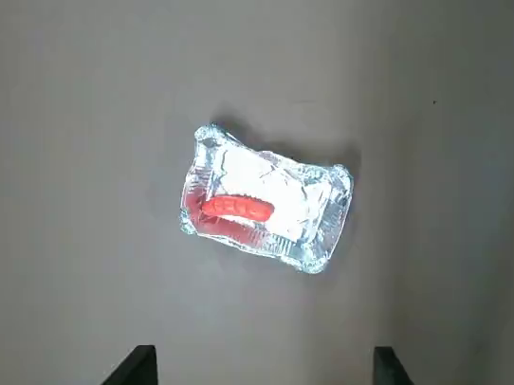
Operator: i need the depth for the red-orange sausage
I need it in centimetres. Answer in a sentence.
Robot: That's 53.3 centimetres.
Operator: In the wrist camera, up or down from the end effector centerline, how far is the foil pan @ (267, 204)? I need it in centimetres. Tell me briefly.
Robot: Around 4.3 centimetres up, I think.
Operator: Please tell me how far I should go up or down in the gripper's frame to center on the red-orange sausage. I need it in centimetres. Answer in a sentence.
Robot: Move 3.8 centimetres up.
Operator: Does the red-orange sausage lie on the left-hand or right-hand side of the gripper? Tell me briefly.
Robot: Left.
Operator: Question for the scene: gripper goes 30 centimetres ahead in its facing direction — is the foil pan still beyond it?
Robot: Yep
